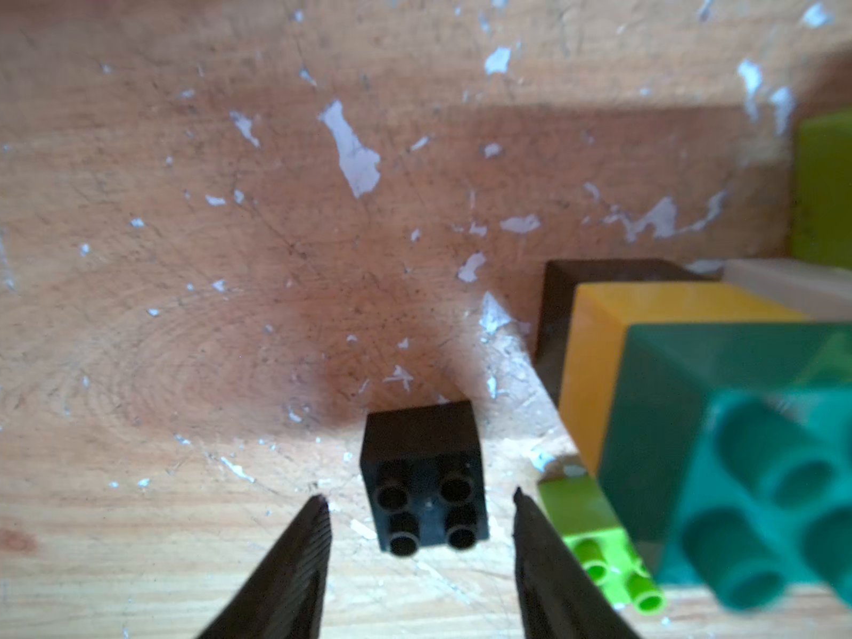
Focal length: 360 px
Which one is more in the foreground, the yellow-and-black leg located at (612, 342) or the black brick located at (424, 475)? The yellow-and-black leg is nearer.
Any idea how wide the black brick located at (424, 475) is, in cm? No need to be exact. It measures about 3 centimeters.
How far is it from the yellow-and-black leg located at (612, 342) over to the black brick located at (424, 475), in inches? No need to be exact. Roughly 2 inches.
